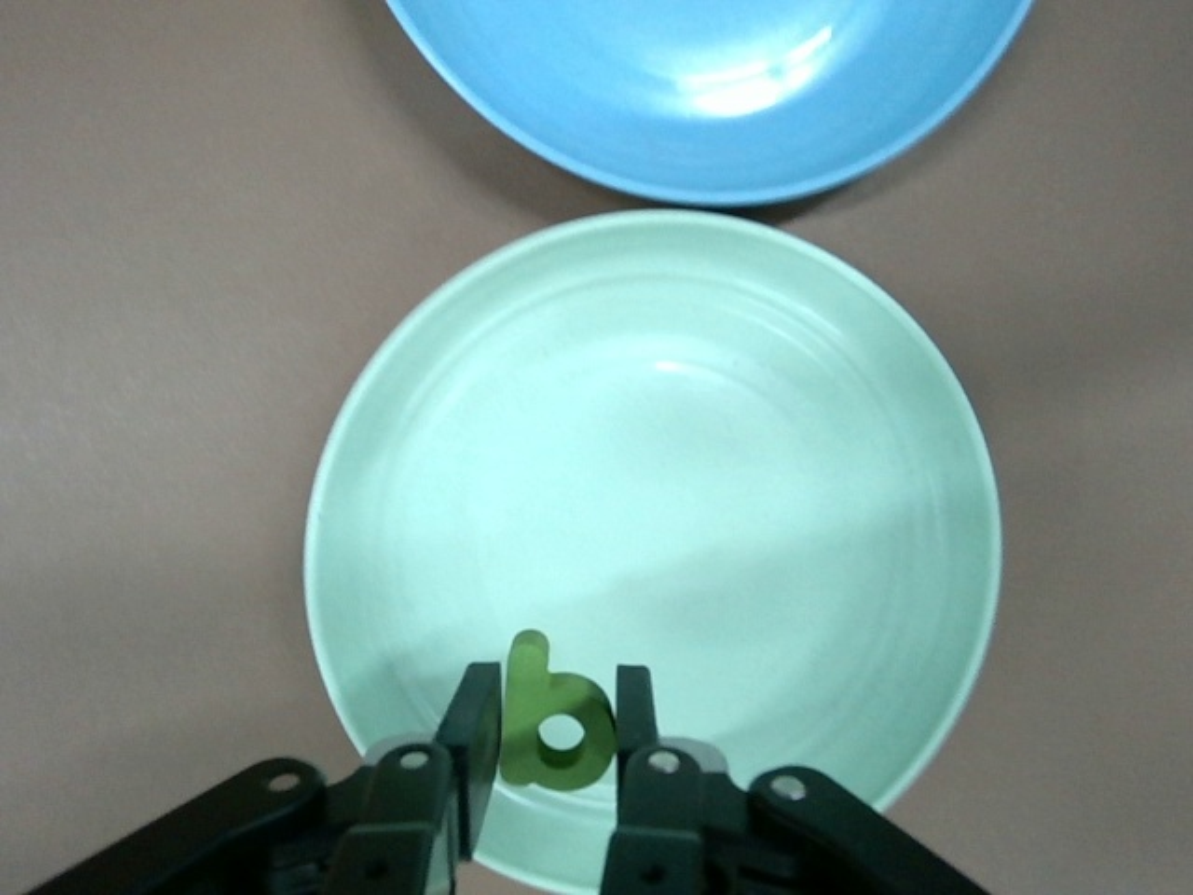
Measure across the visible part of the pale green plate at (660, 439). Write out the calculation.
Actual size ≈ 18.4 cm
Edges: (322, 459), (997, 532)
Apparent size = sqrt((997 - 322)^2 + (532 - 459)^2) = 679 px
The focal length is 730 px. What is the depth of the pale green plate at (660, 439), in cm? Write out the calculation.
Depth = focal length * actual size / apparent size = 730 * 18.4 / 679 = 19.8 cm
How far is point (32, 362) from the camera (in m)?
0.204
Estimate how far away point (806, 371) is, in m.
0.212
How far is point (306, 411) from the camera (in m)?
0.213
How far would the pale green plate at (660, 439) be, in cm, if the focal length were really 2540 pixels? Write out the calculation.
Depth = focal length * actual size / apparent size = 2540 * 18.4 / 679 = 68.8 cm
